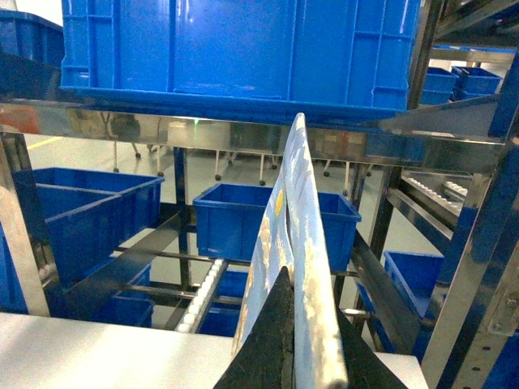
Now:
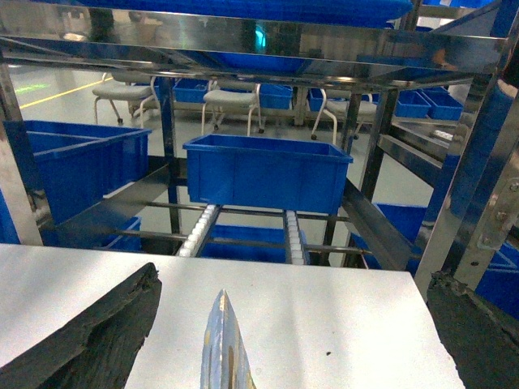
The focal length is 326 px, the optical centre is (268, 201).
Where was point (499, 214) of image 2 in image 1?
[510, 301]
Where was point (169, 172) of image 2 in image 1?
[179, 219]
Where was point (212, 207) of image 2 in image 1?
[220, 261]
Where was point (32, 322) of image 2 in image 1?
out of view
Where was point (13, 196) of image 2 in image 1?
[24, 271]
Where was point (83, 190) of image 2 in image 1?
[94, 247]
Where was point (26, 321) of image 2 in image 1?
out of view
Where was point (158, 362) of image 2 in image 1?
out of view
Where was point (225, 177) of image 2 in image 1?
[234, 232]
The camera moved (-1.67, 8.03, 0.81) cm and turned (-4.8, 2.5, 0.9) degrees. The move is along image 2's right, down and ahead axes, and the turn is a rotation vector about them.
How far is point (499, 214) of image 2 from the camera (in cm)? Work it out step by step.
In image 1: (510, 301)
Lens distortion: small
Corrected for the turn = (510, 301) rotated by (4.8, -2.5, -0.9) degrees = (485, 266)
Parallax in y = 266 - 214 = 52 px
Pixels from centre = 266 - 201 = 65 px
Depth = (focal length × move down - pixels from centre × move ahead) / parallax = (326 × 8.03 - 65 × 0.81) / 52 = (2617.78 - 52.65) / 52 = 2565.13 / 52 = 49.3 cm
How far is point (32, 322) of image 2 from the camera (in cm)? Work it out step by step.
In image 1: out of view, so can't triangulate
Depth by eye ≈ 40.2 cm
